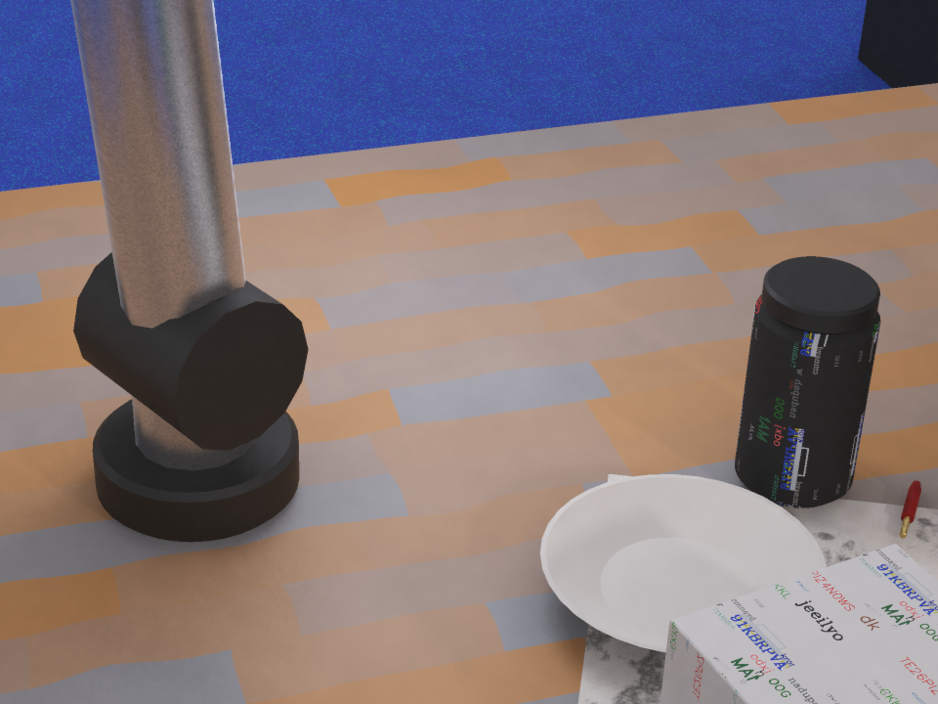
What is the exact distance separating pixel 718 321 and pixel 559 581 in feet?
1.096

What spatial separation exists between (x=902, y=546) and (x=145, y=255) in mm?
460

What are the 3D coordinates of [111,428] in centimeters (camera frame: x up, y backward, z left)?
(-4.5, -110.3, 20.9)

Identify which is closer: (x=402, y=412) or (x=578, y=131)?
(x=402, y=412)

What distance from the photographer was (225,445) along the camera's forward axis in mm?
1048

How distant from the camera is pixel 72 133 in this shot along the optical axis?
128.64 inches

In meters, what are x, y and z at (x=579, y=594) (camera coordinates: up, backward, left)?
(-0.131, -1.020, -0.060)

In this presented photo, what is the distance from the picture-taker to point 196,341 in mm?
1000

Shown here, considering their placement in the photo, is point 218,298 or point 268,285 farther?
point 268,285

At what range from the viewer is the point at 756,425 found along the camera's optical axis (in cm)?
109.5

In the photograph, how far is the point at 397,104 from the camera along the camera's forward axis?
11.181 feet

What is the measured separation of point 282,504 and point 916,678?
15.41 inches

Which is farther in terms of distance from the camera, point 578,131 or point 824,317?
point 578,131

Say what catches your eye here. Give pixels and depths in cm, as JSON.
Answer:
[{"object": "jar", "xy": [807, 380], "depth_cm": 105.9}, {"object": "plate", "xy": [668, 551], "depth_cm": 106.9}]

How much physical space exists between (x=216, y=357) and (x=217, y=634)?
148 mm

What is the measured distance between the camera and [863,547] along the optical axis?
3.558ft

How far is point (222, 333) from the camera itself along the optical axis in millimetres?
1010

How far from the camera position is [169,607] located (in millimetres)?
1024
